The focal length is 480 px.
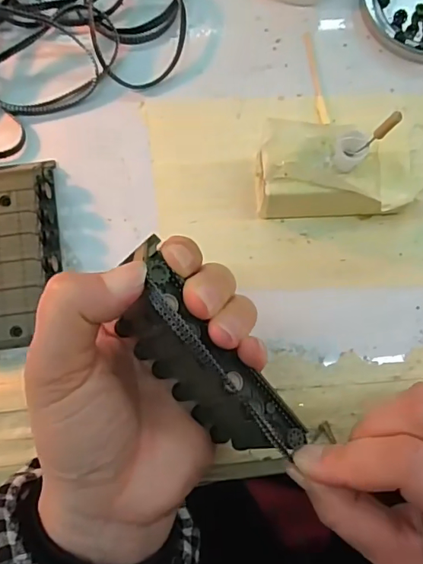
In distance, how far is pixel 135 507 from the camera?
7.24 inches

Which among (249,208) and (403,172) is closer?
(403,172)

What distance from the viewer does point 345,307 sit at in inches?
9.78

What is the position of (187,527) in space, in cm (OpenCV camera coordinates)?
(-1.1, 11.6, 22.4)

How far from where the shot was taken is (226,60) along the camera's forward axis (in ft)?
0.93

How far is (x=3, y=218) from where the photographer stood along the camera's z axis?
25.4cm

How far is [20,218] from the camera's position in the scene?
25.3cm

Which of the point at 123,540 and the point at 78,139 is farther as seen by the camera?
the point at 78,139

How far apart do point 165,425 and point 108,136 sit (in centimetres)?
16.2

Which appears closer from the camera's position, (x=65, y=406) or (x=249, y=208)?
(x=65, y=406)

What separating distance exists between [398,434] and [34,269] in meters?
0.18

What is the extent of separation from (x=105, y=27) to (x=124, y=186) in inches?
3.45

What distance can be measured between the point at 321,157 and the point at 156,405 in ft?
0.45

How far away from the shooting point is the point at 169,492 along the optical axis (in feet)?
0.62

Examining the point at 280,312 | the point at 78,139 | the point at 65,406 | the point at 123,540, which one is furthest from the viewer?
the point at 78,139

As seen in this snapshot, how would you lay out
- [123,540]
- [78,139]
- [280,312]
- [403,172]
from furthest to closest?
[78,139], [280,312], [403,172], [123,540]

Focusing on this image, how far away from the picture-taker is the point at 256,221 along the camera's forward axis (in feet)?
0.85

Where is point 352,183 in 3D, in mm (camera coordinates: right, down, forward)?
(67, -46, 228)

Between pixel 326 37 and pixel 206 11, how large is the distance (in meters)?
0.07

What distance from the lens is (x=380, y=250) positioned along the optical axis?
10.00 inches

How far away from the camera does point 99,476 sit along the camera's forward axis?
17.8 cm

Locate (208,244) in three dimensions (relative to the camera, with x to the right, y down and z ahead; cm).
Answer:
(-0.1, -1.9, 25.9)

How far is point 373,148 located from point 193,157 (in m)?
0.10
